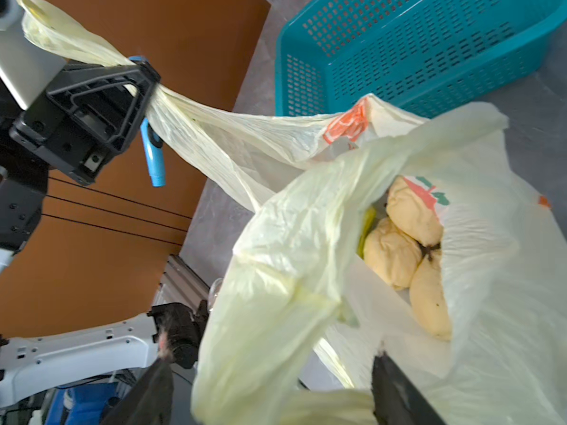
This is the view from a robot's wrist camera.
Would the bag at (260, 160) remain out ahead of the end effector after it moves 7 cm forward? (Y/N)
Y
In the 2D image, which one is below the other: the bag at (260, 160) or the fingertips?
the fingertips
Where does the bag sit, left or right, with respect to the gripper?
left
